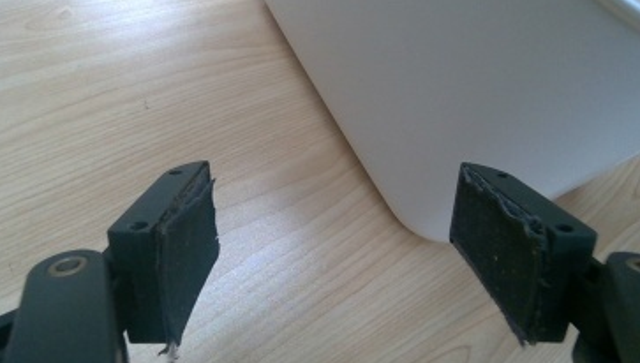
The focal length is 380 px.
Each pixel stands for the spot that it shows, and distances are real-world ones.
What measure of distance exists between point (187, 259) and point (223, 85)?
178 mm

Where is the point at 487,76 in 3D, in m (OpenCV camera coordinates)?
(0.064, -0.040, 0.150)

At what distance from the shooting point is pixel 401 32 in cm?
17.5

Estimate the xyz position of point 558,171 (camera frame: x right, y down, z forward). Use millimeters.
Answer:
(97, -4, 158)

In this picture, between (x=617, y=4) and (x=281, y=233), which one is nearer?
(x=617, y=4)

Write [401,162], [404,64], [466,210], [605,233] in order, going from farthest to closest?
[605,233] > [401,162] > [404,64] > [466,210]

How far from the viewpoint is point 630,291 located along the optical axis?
0.201ft

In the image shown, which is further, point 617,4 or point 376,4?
point 376,4

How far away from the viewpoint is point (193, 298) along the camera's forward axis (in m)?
0.089

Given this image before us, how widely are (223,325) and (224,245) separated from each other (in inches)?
1.53

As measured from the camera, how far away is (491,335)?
20.2 centimetres

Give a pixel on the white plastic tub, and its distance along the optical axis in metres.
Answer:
[483,80], 0.151 metres

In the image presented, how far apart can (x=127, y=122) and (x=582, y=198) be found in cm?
29.6

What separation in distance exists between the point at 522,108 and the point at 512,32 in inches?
1.09

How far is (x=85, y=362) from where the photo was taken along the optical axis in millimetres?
50

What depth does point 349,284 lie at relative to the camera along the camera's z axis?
0.199 m

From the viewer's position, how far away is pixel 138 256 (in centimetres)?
7.1

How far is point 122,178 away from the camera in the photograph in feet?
0.649
